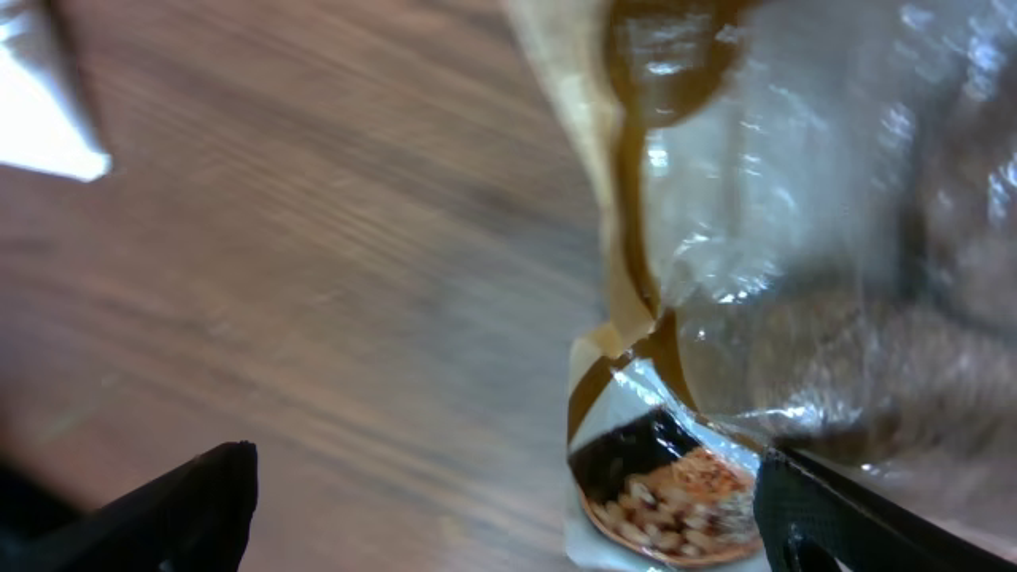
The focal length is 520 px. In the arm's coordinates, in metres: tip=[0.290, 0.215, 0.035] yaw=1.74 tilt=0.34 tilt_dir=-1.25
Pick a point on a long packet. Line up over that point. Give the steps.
Long packet: pixel (51, 143)
Where the gripper would land: (563, 343)
Gap right in the picture ≈ -0.162 m
Gap up in the picture ≈ 0.040 m
Picture right, in the arm's axes = (cos(yaw), sin(yaw)) = (cos(1.74), sin(1.74)) = (-0.168, 0.986)
Picture up, in the arm's axes = (-sin(yaw), cos(yaw)) = (-0.986, -0.168)
Move = gap right × picture right + gap up × picture up = -0.162 × (-0.168, 0.986) + 0.040 × (-0.986, -0.168) = (-0.012, -0.166) m
Target = tip + move = (0.290, 0.215) + (-0.012, -0.166) = (0.278, 0.049) m
Length of the move = √((-0.012)² + (-0.166)²) = 0.166 m
Lined up before moving (within 0.02 m)? 0.166 ≥ 0.02, so no
